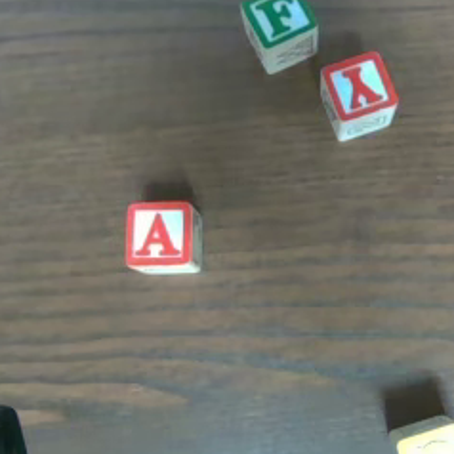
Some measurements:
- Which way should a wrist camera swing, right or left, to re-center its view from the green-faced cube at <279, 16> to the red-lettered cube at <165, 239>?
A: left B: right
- A
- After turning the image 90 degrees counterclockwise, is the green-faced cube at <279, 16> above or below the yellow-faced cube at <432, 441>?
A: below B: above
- A
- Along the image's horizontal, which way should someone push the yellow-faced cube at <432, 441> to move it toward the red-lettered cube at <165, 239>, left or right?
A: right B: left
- B
